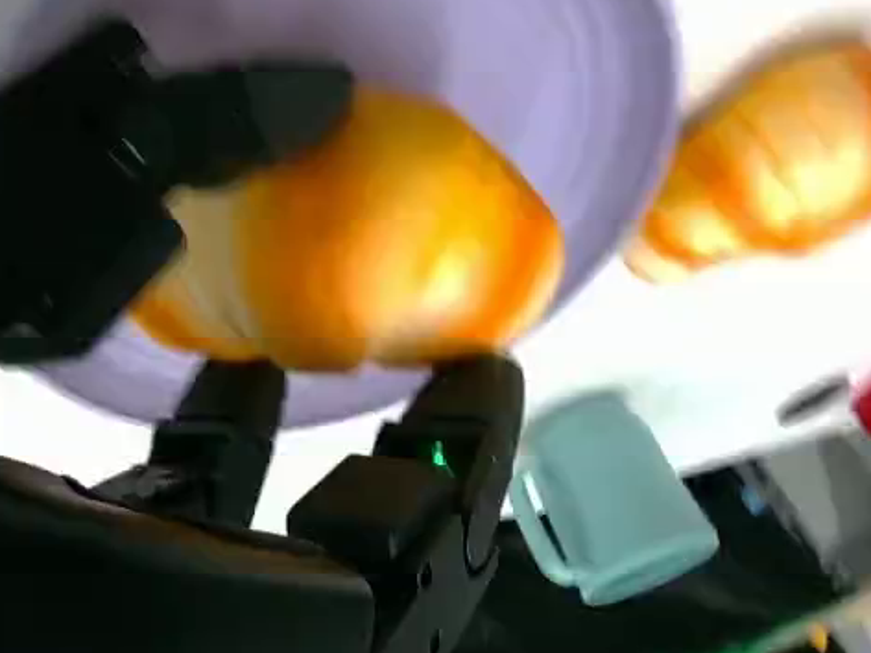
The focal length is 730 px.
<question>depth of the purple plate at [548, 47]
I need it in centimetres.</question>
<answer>19.0 centimetres</answer>
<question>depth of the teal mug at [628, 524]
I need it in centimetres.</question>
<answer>36.4 centimetres</answer>
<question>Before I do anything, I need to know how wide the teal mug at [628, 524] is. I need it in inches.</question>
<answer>3.5 inches</answer>
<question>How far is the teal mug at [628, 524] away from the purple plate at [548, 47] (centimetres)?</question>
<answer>24.6 centimetres</answer>
